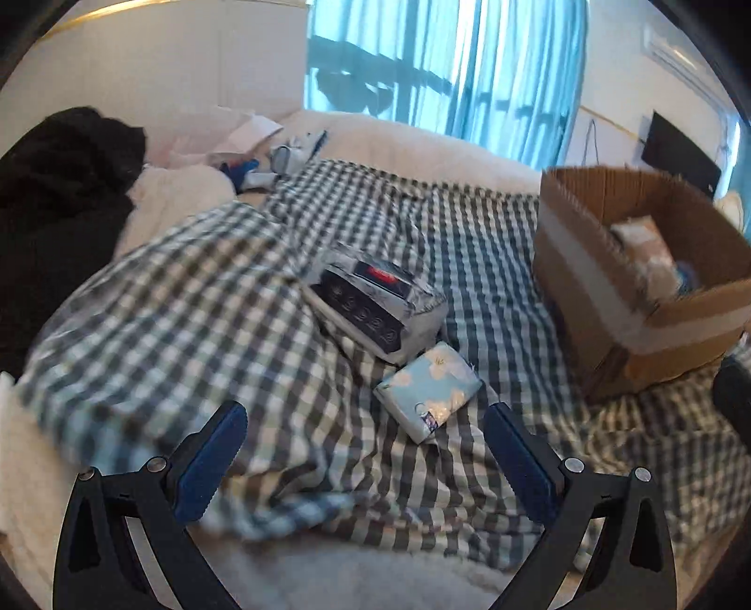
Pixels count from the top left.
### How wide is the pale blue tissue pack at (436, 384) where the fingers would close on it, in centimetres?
The width across the pale blue tissue pack at (436, 384) works out to 5.0 centimetres.

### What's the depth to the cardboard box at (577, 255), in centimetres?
The cardboard box at (577, 255) lies at roughly 20.1 centimetres from the camera.

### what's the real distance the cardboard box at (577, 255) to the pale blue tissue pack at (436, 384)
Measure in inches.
The 3D distance between the cardboard box at (577, 255) and the pale blue tissue pack at (436, 384) comes to 6.8 inches.

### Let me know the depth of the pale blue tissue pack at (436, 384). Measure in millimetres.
From the viewpoint of this photo, the pale blue tissue pack at (436, 384) is 208 millimetres away.

